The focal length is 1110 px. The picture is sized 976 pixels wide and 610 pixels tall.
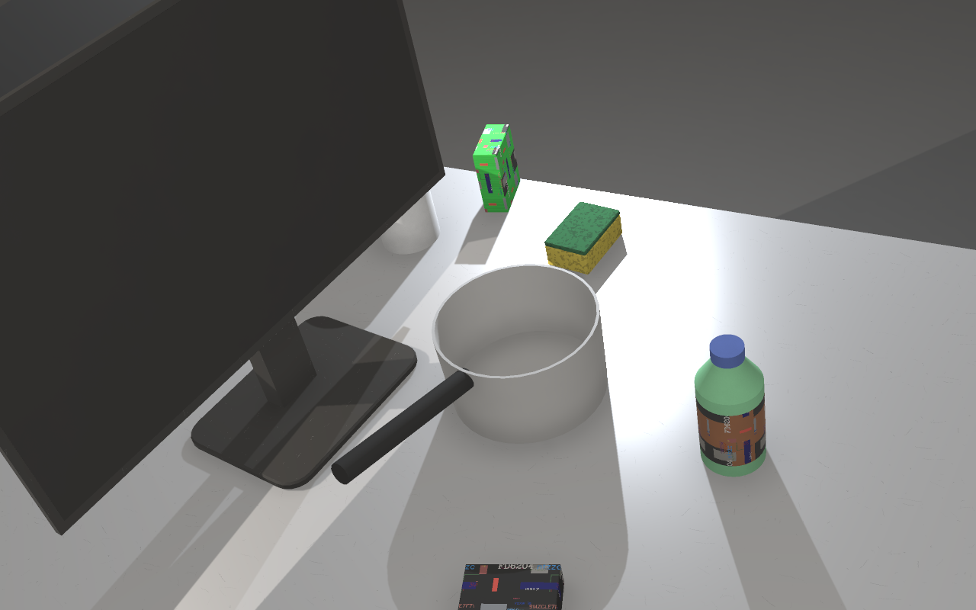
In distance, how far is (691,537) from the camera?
98.9cm

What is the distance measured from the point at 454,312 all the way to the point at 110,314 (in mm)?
354

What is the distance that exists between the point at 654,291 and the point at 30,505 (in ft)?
2.326

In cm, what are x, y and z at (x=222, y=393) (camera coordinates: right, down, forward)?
(-29.8, 10.0, 124.9)

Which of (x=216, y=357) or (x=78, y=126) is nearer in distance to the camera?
(x=78, y=126)

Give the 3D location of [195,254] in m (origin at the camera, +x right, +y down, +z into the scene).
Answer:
(-0.270, -0.047, 1.026)

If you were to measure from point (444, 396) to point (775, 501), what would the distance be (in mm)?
316

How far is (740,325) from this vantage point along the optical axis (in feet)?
3.877

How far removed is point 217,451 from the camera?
116.7 cm

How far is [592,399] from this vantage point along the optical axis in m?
1.114

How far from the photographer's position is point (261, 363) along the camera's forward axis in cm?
116.0

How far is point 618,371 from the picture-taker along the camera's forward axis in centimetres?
116.2

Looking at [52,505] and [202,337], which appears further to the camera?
[202,337]

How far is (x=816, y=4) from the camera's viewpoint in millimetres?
2926

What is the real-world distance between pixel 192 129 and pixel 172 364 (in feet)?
0.723

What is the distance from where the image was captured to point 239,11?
3.263ft

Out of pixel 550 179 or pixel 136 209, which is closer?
pixel 136 209
